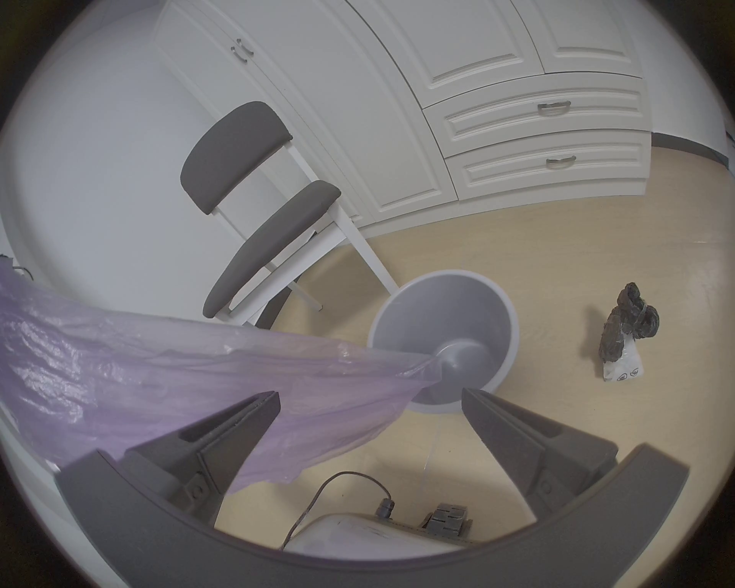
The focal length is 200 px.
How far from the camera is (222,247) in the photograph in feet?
2.906

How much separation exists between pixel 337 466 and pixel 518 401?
477mm

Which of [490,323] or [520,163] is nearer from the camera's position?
[490,323]

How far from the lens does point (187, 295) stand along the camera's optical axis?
744 mm

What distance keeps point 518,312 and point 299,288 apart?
78.5 centimetres

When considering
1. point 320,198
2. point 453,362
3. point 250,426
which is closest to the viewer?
point 250,426

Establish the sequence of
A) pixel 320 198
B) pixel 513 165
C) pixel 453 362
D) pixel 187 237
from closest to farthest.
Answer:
pixel 320 198 < pixel 453 362 < pixel 513 165 < pixel 187 237

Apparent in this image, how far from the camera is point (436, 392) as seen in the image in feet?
1.414

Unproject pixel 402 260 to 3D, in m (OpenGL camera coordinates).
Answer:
(0.142, 0.138, -0.801)

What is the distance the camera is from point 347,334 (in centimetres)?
71.4

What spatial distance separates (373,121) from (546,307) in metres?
0.768

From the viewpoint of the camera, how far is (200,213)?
783 mm

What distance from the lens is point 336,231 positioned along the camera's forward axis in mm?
358

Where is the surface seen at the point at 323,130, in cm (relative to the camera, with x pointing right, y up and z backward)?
(-17.0, 62.6, -61.5)

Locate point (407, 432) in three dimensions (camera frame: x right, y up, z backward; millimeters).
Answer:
(94, -326, -407)

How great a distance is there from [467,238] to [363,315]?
48.3 cm

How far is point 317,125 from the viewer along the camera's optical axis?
60.0 cm

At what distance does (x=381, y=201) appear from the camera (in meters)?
0.831

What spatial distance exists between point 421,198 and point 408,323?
592 mm

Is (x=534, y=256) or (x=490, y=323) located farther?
(x=534, y=256)

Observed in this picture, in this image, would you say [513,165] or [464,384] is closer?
[464,384]

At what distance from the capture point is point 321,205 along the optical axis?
303mm

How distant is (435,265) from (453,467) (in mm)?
600
